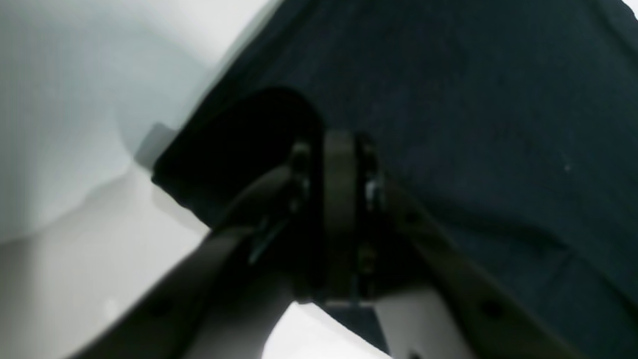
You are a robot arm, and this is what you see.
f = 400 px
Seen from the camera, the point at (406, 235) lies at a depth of 8.0 cm.
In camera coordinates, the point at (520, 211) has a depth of 23.7 cm.
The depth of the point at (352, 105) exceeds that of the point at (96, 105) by 4.2 cm.
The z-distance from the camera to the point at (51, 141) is 15.2 cm.
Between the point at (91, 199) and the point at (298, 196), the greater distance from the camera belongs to the point at (91, 199).
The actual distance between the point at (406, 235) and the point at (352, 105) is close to 13.1 cm.
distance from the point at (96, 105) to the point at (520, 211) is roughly 22.8 cm
